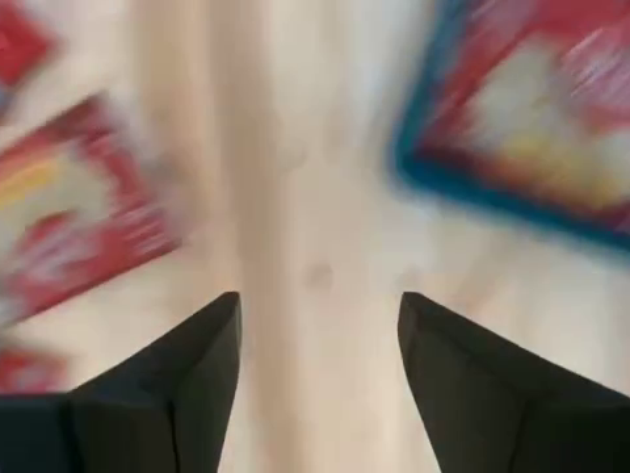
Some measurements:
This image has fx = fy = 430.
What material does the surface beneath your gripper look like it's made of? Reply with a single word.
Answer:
Wood
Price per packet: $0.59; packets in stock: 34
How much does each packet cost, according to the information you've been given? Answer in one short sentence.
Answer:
Each packet costs $0.59.
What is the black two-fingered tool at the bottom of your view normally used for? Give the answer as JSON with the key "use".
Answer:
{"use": "grasping and holding objects"}
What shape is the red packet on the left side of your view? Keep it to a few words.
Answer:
Roughly rectangular
In the direction the gripper is pointing, how far off is the spot @ column 541, row 117?
Answer:
Approximately 14.8 centimeters.
As the gripper's camera sees it, which way, up or down, to aim at the spot @ column 541, row 117?
Answer:
Up.
